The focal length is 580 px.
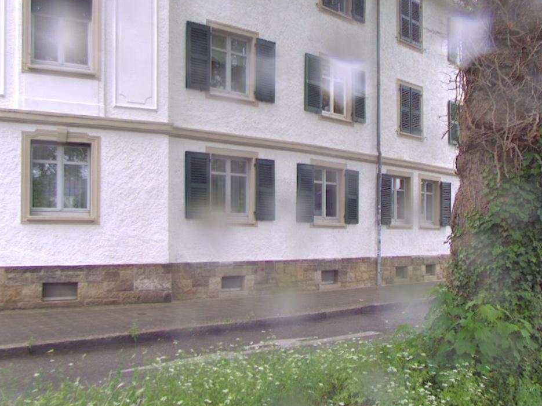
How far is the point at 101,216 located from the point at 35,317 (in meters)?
2.65

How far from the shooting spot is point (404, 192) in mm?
19347

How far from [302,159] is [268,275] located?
3.21 m

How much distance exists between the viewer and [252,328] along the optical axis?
10.4 meters

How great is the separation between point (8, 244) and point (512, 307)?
10.1 meters

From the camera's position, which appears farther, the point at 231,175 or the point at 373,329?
the point at 231,175

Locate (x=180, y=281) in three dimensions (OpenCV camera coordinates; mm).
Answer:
(-2074, 1740, 13146)

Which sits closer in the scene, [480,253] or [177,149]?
[480,253]

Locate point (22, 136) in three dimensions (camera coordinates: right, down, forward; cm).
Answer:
(-500, -127, 1173)

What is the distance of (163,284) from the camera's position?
12629 millimetres

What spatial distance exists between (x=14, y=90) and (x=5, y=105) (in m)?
0.34

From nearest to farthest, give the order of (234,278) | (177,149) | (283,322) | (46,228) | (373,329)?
1. (373,329)
2. (283,322)
3. (46,228)
4. (177,149)
5. (234,278)

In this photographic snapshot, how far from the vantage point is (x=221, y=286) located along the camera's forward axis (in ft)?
45.2

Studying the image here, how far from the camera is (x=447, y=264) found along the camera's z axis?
16.4ft

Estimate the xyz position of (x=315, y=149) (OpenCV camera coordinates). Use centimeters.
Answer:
(122, -141, 1585)

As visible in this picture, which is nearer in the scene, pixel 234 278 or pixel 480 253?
pixel 480 253

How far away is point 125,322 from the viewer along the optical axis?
32.6 ft

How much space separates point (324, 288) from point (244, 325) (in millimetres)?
5674

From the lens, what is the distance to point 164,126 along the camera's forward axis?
1283cm

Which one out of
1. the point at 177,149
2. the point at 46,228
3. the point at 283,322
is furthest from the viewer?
the point at 177,149

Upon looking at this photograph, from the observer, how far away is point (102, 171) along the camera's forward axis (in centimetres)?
1233

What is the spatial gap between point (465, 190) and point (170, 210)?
9.05 meters

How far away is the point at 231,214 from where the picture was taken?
1429cm
